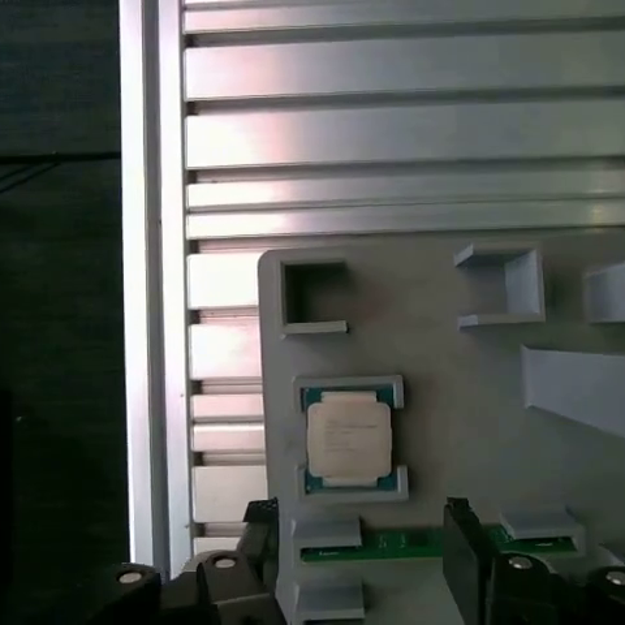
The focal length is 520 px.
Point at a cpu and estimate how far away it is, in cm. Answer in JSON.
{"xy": [348, 439], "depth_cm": 26.5}
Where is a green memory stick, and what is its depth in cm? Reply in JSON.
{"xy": [431, 541], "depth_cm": 26.4}
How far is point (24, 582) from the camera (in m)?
1.121
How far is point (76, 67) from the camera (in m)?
1.167
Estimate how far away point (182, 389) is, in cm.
29.0
